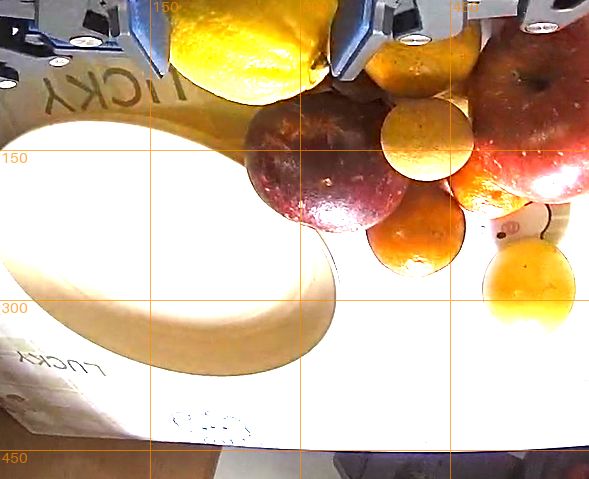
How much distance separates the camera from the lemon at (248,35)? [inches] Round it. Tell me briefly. Roughly 6 in.
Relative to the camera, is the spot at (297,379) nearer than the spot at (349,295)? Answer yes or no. No.
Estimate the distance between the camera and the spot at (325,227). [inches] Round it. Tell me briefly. Roughly 8 in from the viewpoint.
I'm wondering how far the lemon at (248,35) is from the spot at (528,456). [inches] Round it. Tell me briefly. About 47 in apart.
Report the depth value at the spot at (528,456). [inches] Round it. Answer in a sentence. That's 43 in.
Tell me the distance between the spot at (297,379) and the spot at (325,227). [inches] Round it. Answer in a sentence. It's about 9 in.
